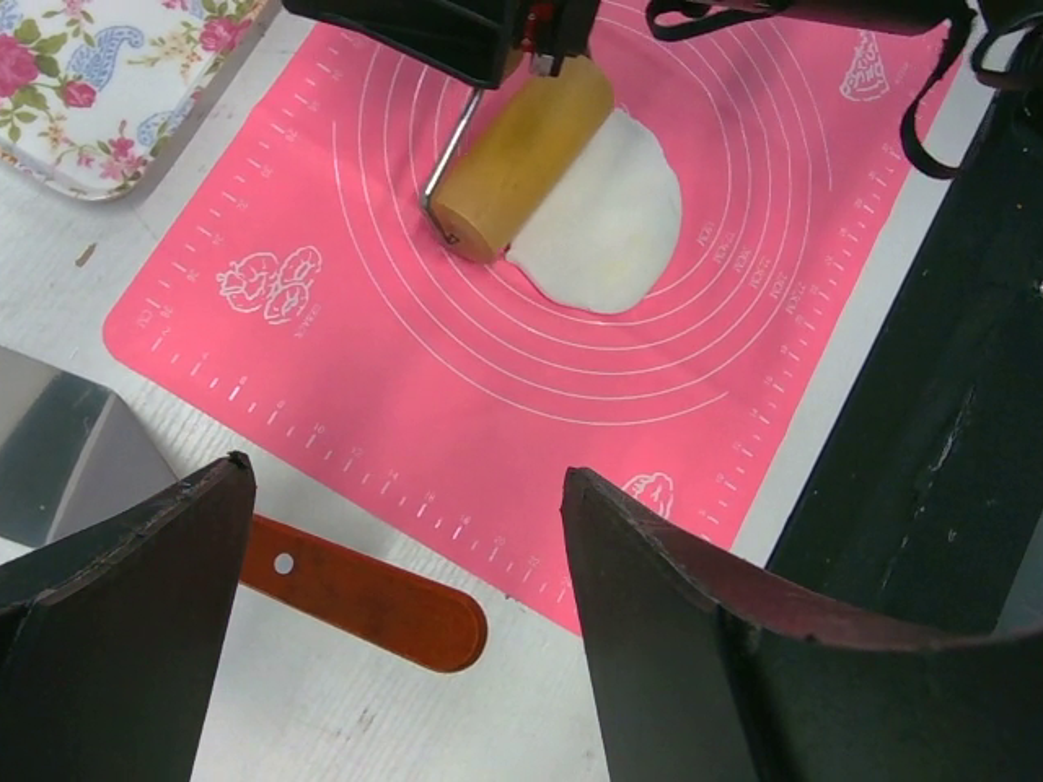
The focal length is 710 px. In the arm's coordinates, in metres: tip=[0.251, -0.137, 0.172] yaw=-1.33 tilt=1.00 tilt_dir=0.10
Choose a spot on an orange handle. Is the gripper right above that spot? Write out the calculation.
Orange handle: pixel (404, 611)
Spot straight below the gripper: (339, 474)
Error right in the image ~ 0.014 m
Error up in the image ~ -0.043 m
Image right, in the arm's axes = (cos(yaw), sin(yaw)) = (cos(-1.33), sin(-1.33)) = (0.238, -0.971)
Image up, in the arm's axes = (-sin(yaw), cos(yaw)) = (0.971, 0.238)
Move = error right * image right + error up * image up = 0.014 * (0.238, -0.971) + (-0.043) * (0.971, 0.238) = (-0.038, -0.024) m
New position = tip + move = (0.251, -0.137) + (-0.038, -0.024) = (0.213, -0.161) m
Distance to move = sqrt((-0.038)**2 + (-0.024)**2) = 0.045 m
Lined up (within 0.02 m)? 0.045 >= 0.02, so no
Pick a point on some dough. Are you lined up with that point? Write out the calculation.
Dough: pixel (592, 248)
Spot straight below the gripper: (339, 474)
Error right in the image ~ 0.118 m
Error up in the image ~ 0.109 m
Image right, in the arm's axes = (cos(yaw), sin(yaw)) = (cos(-1.33), sin(-1.33)) = (0.238, -0.971)
Image up, in the arm's axes = (-sin(yaw), cos(yaw)) = (0.971, 0.238)
Move = error right * image right + error up * image up = 0.118 * (0.238, -0.971) + 0.109 * (0.971, 0.238) = (0.134, -0.089) m
New position = tip + move = (0.251, -0.137) + (0.134, -0.089) = (0.385, -0.226) m
Distance to move = sqrt(0.134**2 + (-0.089)**2) = 0.161 m
Lined up (within 0.02 m)? 0.161 >= 0.02, so no
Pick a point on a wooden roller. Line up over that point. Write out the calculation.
Wooden roller: pixel (501, 178)
Spot straight below the gripper: (339, 474)
Error right in the image ~ 0.062 m
Error up in the image ~ 0.125 m
Image right, in the arm's axes = (cos(yaw), sin(yaw)) = (cos(-1.33), sin(-1.33)) = (0.238, -0.971)
Image up, in the arm's axes = (-sin(yaw), cos(yaw)) = (0.971, 0.238)
Move = error right * image right + error up * image up = 0.062 * (0.238, -0.971) + 0.125 * (0.971, 0.238) = (0.136, -0.030) m
New position = tip + move = (0.251, -0.137) + (0.136, -0.030) = (0.387, -0.167) m
Distance to move = sqrt(0.136**2 + (-0.030)**2) = 0.139 m
Lined up already (within 0.02 m)? 0.139 >= 0.02, so no
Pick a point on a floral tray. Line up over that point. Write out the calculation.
Floral tray: pixel (64, 80)
Spot straight below the gripper: (339, 474)
Error right in the image ~ -0.122 m
Error up in the image ~ 0.166 m
Image right, in the arm's axes = (cos(yaw), sin(yaw)) = (cos(-1.33), sin(-1.33)) = (0.238, -0.971)
Image up, in the arm's axes = (-sin(yaw), cos(yaw)) = (0.971, 0.238)
Move = error right * image right + error up * image up = -0.122 * (0.238, -0.971) + 0.166 * (0.971, 0.238) = (0.132, 0.158) m
New position = tip + move = (0.251, -0.137) + (0.132, 0.158) = (0.383, 0.021) m
Distance to move = sqrt(0.132**2 + 0.158**2) = 0.206 m
Lined up already (within 0.02 m)? 0.206 >= 0.02, so no
